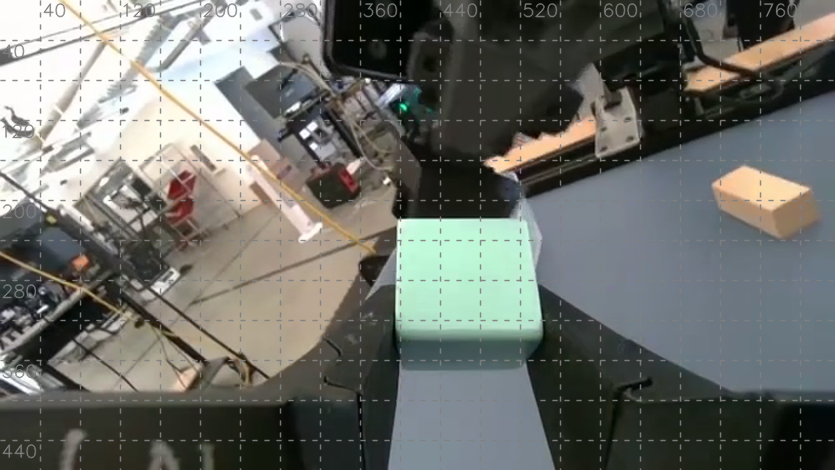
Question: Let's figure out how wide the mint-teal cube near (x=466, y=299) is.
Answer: around 1.2 in

